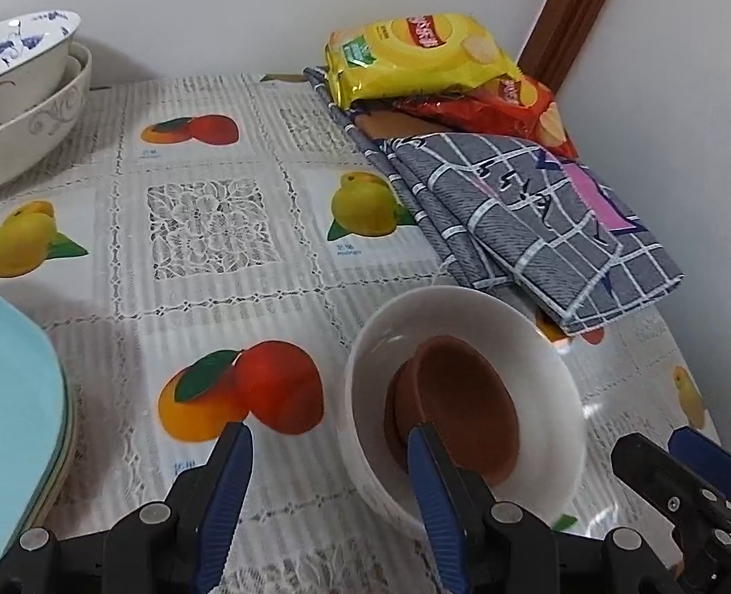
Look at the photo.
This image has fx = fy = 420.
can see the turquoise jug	0
the point at (x=25, y=153) ↔ the white bowl at (x=474, y=317) distance	30 centimeters
depth of the point at (x=612, y=100)	47 centimeters
the point at (x=240, y=411) distance to camera	19 centimeters
